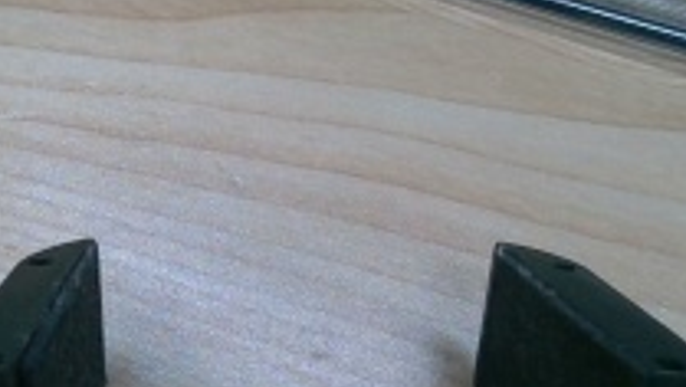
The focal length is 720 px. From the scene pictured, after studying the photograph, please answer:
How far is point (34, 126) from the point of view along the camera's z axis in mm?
125

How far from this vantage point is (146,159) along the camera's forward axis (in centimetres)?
12.4

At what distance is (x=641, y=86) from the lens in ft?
0.485

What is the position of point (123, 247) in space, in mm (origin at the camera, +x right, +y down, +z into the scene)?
(-36, 9, 113)

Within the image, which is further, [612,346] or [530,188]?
[530,188]

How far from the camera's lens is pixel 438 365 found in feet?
0.356

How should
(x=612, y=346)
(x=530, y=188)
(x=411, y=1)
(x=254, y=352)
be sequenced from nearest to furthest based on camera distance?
(x=612, y=346) → (x=254, y=352) → (x=530, y=188) → (x=411, y=1)

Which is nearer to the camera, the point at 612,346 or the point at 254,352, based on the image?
the point at 612,346

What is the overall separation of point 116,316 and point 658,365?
2.92 inches

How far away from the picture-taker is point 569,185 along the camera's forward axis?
0.132 metres

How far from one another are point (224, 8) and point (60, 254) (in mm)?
82

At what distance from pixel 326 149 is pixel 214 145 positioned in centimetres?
2.0

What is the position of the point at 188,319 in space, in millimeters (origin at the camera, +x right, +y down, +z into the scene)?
(-24, 19, 107)

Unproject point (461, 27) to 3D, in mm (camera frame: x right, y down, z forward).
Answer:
(23, -33, 152)

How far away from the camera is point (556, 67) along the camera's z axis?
148mm

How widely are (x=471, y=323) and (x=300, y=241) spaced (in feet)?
0.098

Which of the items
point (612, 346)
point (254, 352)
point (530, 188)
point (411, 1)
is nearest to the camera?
point (612, 346)

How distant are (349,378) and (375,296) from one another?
0.048ft

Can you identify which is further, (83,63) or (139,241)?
(83,63)

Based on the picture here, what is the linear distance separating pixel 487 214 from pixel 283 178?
3.5 centimetres

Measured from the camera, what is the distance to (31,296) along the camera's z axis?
68 mm

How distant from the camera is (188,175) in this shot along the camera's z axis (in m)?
0.123

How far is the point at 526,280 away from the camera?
0.275 feet
